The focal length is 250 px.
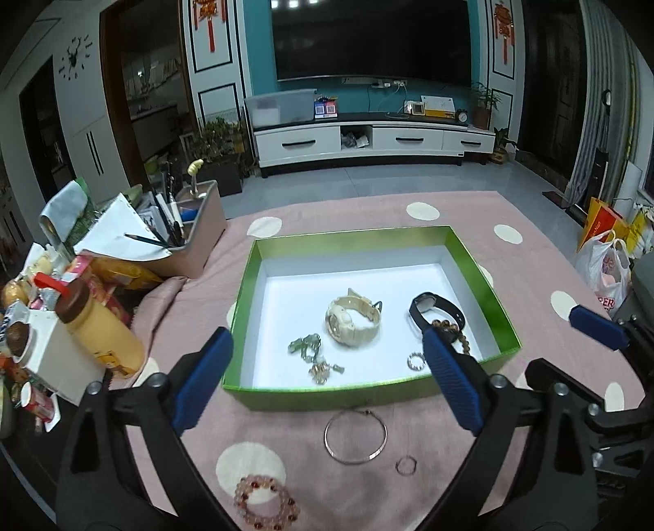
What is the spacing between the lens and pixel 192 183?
0.358 meters

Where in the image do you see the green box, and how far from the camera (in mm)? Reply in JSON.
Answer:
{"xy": [245, 293], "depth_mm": 269}

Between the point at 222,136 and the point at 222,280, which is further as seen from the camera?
the point at 222,136

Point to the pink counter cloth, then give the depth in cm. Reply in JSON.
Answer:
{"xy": [530, 261], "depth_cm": 35.7}

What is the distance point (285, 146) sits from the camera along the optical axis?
64.34 inches

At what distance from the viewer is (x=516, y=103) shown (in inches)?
66.09

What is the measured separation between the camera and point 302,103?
4.837 ft

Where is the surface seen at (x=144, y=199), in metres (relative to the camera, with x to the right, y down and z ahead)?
(-0.381, -0.124, 0.414)

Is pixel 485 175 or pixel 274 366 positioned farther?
pixel 485 175

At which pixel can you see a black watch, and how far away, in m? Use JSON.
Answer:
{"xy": [435, 308], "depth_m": 0.307}

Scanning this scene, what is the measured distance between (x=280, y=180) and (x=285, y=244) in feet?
5.042

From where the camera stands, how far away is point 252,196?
5.225ft

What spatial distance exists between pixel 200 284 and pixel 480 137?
2.307 m

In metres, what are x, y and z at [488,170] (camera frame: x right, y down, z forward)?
(1.484, -0.815, 1.856)

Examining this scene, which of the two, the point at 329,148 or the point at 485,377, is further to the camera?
the point at 329,148

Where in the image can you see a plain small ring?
(406, 466)

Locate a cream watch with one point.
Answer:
(353,320)

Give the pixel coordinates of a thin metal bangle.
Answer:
(355, 436)

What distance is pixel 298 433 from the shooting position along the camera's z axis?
0.668 feet

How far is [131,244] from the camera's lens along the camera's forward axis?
0.286 meters

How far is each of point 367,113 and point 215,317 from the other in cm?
197.1

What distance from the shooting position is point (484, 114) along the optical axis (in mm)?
1692

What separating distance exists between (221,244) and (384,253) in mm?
297
